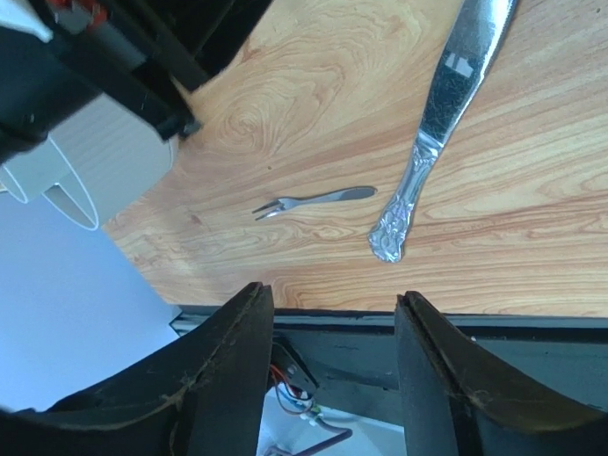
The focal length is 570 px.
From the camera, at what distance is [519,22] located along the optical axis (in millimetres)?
202

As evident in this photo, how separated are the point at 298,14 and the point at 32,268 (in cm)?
69.6

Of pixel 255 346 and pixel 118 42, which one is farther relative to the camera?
pixel 118 42

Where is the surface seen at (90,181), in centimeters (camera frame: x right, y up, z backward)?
(-13.8, 3.0, -37.4)

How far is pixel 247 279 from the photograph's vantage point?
578mm

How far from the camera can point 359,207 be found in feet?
1.159

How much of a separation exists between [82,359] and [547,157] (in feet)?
2.661

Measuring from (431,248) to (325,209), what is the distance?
3.31 inches

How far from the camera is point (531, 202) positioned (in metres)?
0.253

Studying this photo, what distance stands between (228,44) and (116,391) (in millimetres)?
184

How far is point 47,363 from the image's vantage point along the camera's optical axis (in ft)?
2.788

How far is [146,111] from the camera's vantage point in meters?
0.202

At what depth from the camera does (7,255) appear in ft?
2.675

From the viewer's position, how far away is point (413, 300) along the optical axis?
123mm

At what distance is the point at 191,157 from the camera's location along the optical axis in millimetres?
474

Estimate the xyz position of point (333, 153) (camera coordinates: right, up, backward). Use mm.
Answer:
(18, 44, -334)

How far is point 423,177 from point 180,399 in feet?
0.766

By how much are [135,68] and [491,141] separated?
0.151m

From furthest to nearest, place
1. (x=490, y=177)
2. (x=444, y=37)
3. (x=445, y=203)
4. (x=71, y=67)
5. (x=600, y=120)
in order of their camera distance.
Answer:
(x=445, y=203) > (x=490, y=177) > (x=444, y=37) > (x=600, y=120) > (x=71, y=67)

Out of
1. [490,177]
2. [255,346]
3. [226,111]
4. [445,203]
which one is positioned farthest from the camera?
[226,111]

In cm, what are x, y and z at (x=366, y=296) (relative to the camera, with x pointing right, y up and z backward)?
(4.8, -5.1, -42.3)

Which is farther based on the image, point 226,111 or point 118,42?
point 226,111
